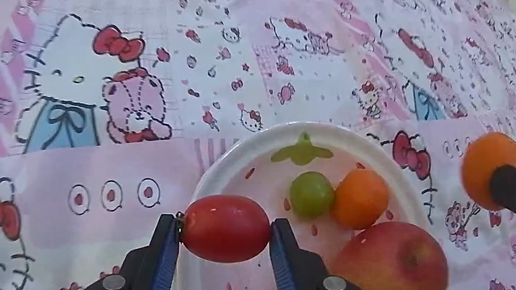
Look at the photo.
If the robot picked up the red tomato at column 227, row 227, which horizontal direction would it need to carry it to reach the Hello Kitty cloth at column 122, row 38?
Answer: left
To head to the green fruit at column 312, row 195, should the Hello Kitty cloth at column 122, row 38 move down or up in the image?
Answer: down
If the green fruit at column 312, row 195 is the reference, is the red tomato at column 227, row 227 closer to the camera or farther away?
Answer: closer
